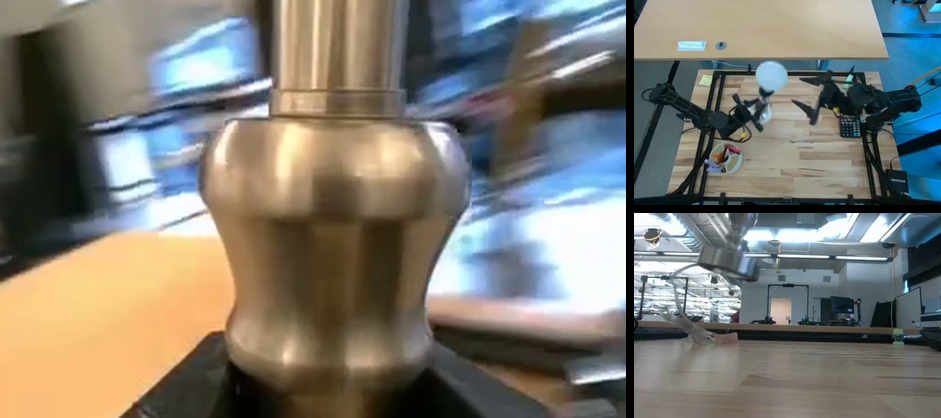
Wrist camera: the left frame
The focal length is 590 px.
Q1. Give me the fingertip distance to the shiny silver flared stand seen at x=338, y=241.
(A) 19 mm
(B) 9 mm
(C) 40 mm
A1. (C)

